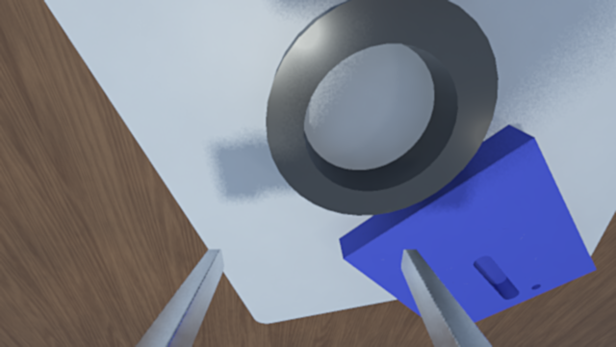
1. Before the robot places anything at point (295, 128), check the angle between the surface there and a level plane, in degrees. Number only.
0
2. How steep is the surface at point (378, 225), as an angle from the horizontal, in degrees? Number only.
90
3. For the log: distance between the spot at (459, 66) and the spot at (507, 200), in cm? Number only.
10.0
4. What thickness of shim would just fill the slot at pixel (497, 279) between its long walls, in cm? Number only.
1.4
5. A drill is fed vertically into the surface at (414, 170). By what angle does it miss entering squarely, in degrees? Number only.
89
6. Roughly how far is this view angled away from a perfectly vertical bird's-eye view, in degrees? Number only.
32
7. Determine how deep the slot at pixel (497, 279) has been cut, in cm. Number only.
1.5
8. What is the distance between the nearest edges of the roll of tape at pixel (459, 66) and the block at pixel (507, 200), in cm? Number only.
1.0
